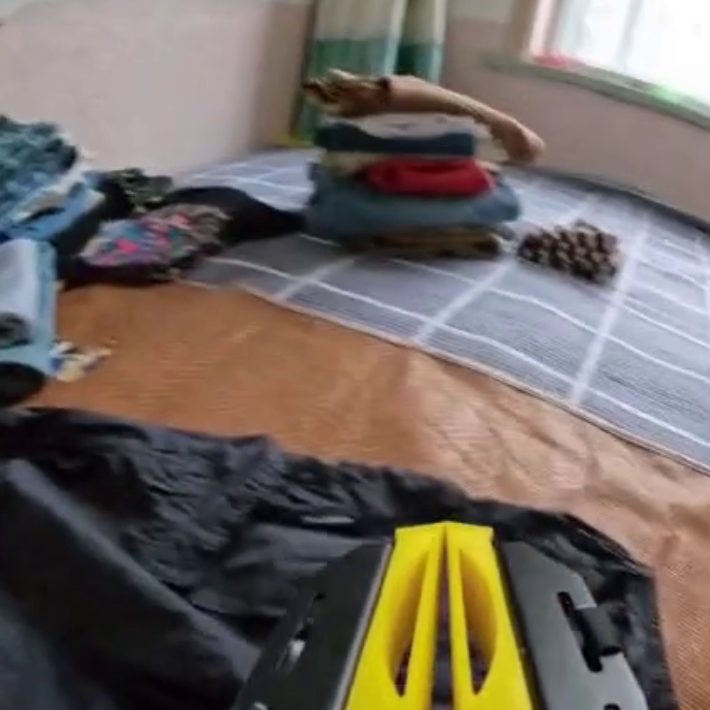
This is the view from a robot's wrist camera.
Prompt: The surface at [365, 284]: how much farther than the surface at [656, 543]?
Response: 0.491 m.

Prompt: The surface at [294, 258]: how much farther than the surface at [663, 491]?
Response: 0.511 m.

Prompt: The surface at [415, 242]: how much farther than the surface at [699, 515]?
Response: 0.597 m.

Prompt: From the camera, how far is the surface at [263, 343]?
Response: 0.757 m.

